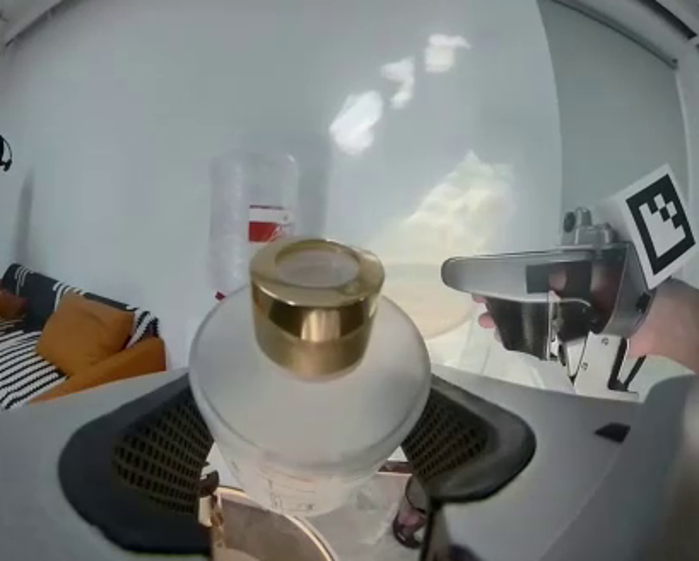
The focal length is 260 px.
Query: What's the distance from my viewpoint to the point at x=82, y=120?
Result: approximately 31.0 inches
Query: the point at x=132, y=330 vs the point at x=250, y=59, which is further away
Result: the point at x=132, y=330
Query: Estimate the distance that separates the point at x=250, y=59 and the point at x=236, y=262.
Result: approximately 33.8 inches
